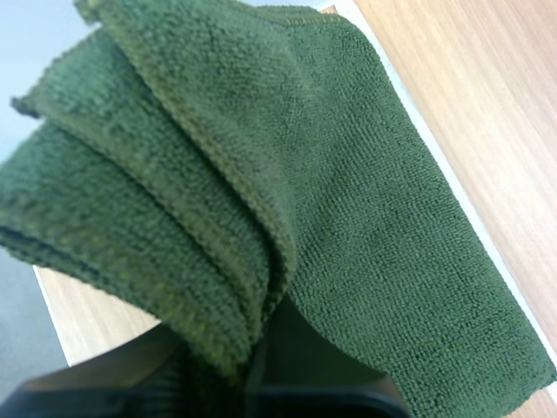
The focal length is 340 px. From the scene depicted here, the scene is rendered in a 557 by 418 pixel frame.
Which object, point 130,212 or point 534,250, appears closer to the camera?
point 130,212

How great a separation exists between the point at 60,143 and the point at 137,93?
0.020 m

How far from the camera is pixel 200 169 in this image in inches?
3.40

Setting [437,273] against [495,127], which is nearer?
[437,273]

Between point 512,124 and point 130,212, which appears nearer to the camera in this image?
point 130,212

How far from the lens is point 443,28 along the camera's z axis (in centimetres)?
18.9

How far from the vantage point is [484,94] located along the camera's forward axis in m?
0.185

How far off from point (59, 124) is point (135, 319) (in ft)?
0.442

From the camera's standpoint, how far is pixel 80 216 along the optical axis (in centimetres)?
7.0

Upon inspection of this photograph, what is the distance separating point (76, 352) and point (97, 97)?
0.527 ft

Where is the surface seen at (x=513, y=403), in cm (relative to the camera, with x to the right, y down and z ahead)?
(10.2, 8.7, 15.0)

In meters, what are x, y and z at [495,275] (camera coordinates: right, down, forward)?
(0.101, 0.033, 0.161)

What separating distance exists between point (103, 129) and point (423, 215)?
0.457ft

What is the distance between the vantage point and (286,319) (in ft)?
0.306

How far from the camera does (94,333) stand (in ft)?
0.588

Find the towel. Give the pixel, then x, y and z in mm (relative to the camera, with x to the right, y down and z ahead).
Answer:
(348,191), at (30, -8, 159)

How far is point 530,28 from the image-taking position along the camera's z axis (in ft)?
0.616

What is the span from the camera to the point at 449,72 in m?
0.187
